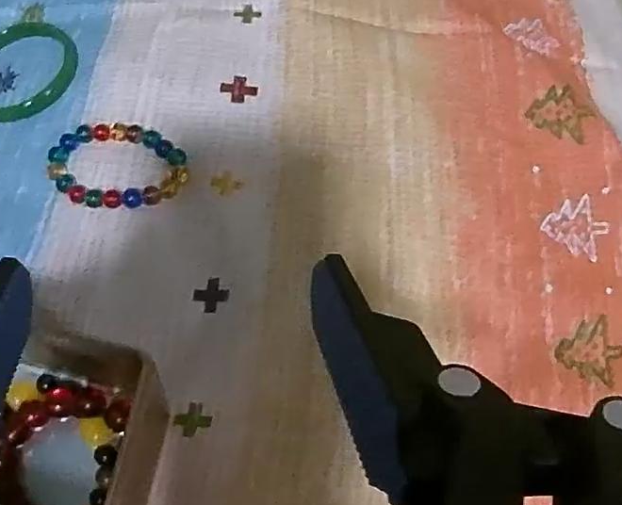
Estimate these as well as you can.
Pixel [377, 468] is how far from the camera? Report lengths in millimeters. around 85mm
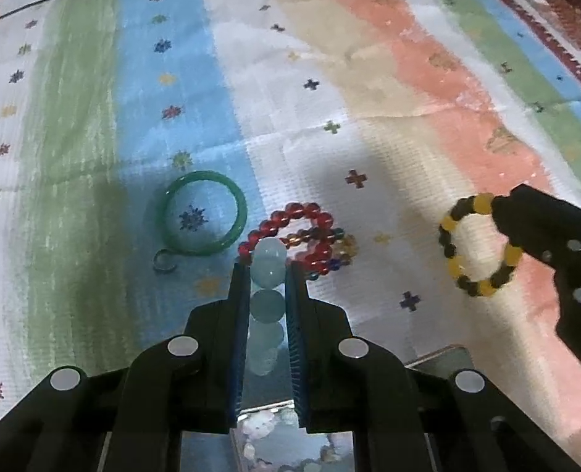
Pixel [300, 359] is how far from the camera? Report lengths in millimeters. around 83mm
